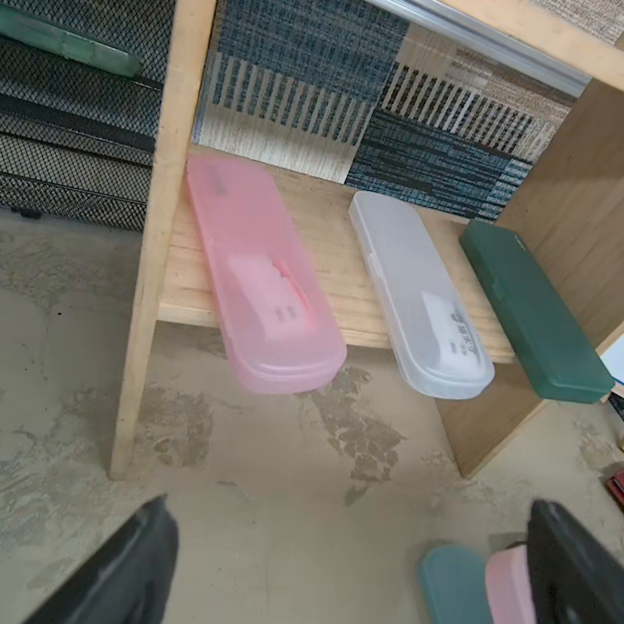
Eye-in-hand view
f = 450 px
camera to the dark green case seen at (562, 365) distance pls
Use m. 0.365 metres.
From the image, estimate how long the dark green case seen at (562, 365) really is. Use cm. 19.9 centimetres.
